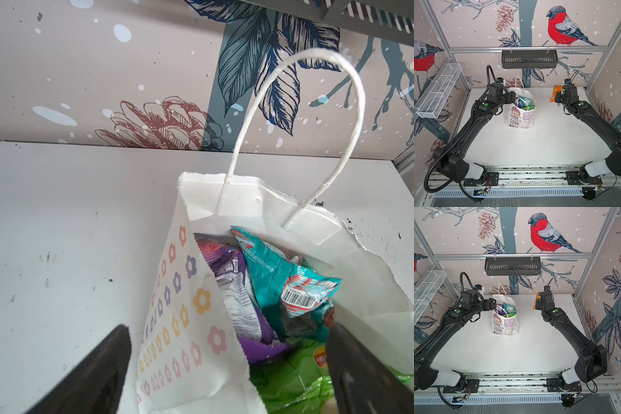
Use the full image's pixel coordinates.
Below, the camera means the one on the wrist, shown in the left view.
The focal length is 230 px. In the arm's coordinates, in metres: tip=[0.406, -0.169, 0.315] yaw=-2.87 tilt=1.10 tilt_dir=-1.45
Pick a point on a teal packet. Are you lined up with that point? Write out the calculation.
Teal packet: pixel (277, 279)
Spot straight below the gripper: (196, 350)
Error right in the image ≈ 0.082 m
Error up in the image ≈ 0.058 m
Image right, in the arm's axes = (cos(yaw), sin(yaw)) = (cos(-2.87), sin(-2.87)) = (-0.963, -0.268)
Image up, in the arm's axes = (-sin(yaw), cos(yaw)) = (0.268, -0.963)
Move = error right · image right + error up · image up = 0.082 · (-0.963, -0.268) + 0.058 · (0.268, -0.963) = (-0.063, -0.078) m
New position = tip + move = (0.406, -0.169) + (-0.063, -0.078) = (0.343, -0.247) m
Distance to move = √((-0.063)² + (-0.078)²) = 0.100 m
Lined up (within 0.02 m)? 0.100 ≥ 0.02, so no
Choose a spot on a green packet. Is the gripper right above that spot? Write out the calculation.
Green packet: pixel (292, 383)
Spot straight below the gripper: (196, 350)
Error right in the image ≈ 0.082 m
Error up in the image ≈ -0.018 m
Image right, in the arm's axes = (cos(yaw), sin(yaw)) = (cos(-2.87), sin(-2.87)) = (-0.963, -0.268)
Image up, in the arm's axes = (-sin(yaw), cos(yaw)) = (0.268, -0.963)
Move = error right · image right + error up · image up = 0.082 · (-0.963, -0.268) + (-0.018) · (0.268, -0.963) = (-0.084, -0.005) m
New position = tip + move = (0.406, -0.169) + (-0.084, -0.005) = (0.322, -0.174) m
Distance to move = √((-0.084)² + (-0.005)²) = 0.084 m
Lined up (within 0.02 m)? 0.084 ≥ 0.02, so no
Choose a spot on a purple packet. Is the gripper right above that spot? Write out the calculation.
Purple packet: pixel (231, 283)
Spot straight below the gripper: (196, 350)
Error right in the image ≈ 0.034 m
Error up in the image ≈ 0.052 m
Image right, in the arm's axes = (cos(yaw), sin(yaw)) = (cos(-2.87), sin(-2.87)) = (-0.963, -0.268)
Image up, in the arm's axes = (-sin(yaw), cos(yaw)) = (0.268, -0.963)
Move = error right · image right + error up · image up = 0.034 · (-0.963, -0.268) + 0.052 · (0.268, -0.963) = (-0.019, -0.059) m
New position = tip + move = (0.406, -0.169) + (-0.019, -0.059) = (0.387, -0.228) m
Distance to move = √((-0.019)² + (-0.059)²) = 0.062 m
Lined up (within 0.02 m)? 0.062 ≥ 0.02, so no
